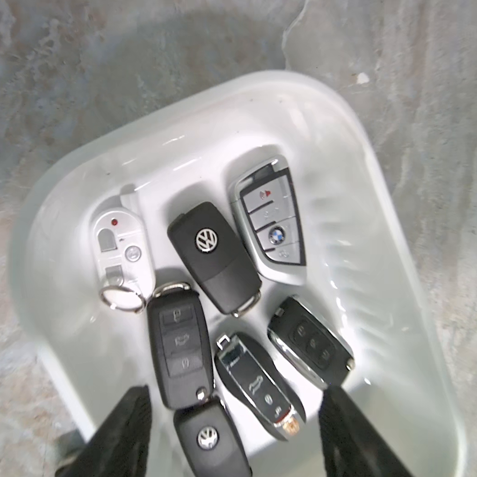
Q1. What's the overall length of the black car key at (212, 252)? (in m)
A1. It measures roughly 0.066 m.

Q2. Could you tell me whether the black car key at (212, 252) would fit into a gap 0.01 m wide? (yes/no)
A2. No.

